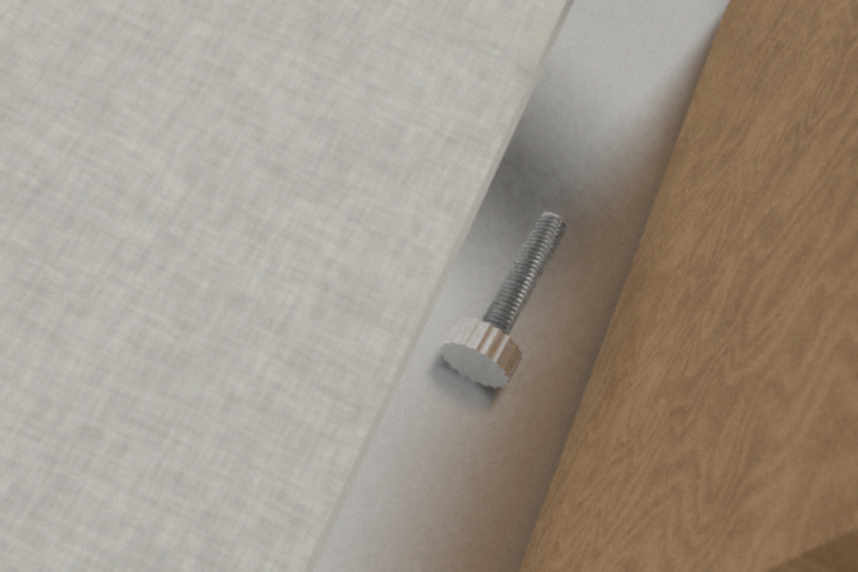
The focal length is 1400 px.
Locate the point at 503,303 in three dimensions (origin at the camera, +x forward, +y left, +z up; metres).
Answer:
(0.355, -0.019, -0.004)

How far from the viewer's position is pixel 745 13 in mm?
373

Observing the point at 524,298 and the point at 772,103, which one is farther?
the point at 524,298

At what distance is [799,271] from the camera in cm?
20.9

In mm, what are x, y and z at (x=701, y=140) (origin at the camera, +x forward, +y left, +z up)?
(354, -69, 37)

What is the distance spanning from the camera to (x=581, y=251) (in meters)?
0.379

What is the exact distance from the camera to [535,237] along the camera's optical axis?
0.364 metres

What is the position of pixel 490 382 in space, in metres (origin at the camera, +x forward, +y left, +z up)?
(0.354, -0.015, -0.024)

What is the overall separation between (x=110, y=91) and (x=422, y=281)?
0.292 meters

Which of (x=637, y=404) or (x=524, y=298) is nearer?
(x=637, y=404)

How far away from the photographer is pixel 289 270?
42.89 inches

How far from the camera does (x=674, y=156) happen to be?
389 millimetres

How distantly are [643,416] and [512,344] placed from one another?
0.075m

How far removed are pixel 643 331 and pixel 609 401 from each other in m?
0.018

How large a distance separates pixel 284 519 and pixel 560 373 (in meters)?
0.682

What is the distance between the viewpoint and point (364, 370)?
1.069 meters

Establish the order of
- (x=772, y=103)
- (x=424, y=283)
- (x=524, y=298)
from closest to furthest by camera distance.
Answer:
1. (x=772, y=103)
2. (x=524, y=298)
3. (x=424, y=283)

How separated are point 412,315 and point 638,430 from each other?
821 mm

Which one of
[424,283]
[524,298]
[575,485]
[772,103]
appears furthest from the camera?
[424,283]

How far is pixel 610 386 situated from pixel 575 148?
88 millimetres

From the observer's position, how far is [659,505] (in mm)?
231

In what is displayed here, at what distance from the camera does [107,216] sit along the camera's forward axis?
1.080 meters

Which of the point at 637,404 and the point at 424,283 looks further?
the point at 424,283
